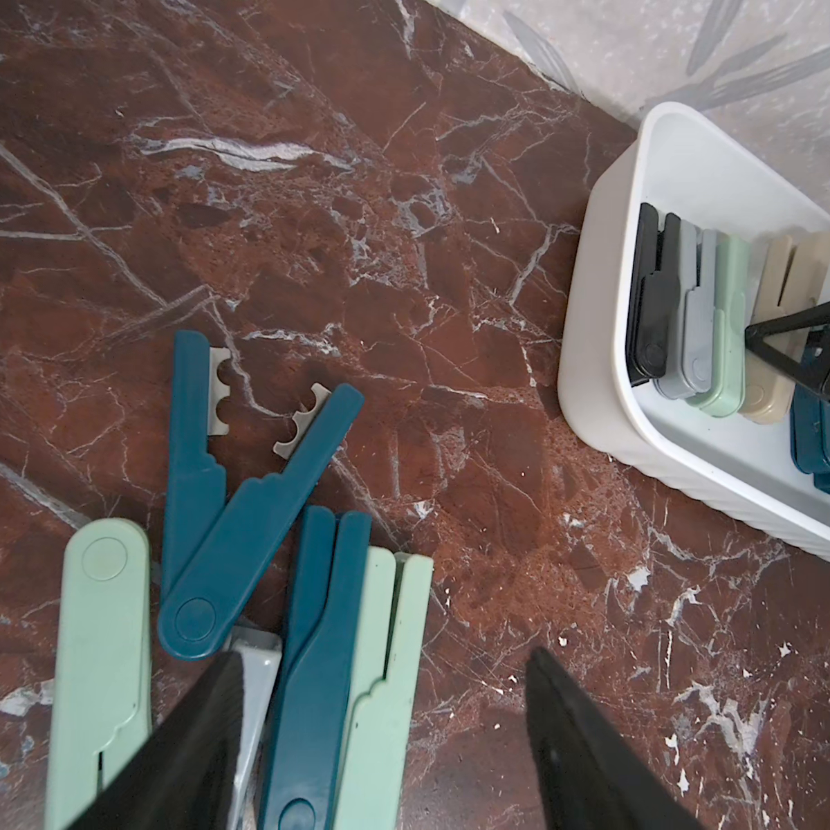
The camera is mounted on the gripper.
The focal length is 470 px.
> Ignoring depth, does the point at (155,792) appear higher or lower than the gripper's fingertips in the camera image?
lower
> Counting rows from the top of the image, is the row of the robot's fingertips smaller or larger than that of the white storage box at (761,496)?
larger
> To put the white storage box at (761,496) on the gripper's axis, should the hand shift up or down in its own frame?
down
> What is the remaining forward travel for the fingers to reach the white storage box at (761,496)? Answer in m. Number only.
0.166
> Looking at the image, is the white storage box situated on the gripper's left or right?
right
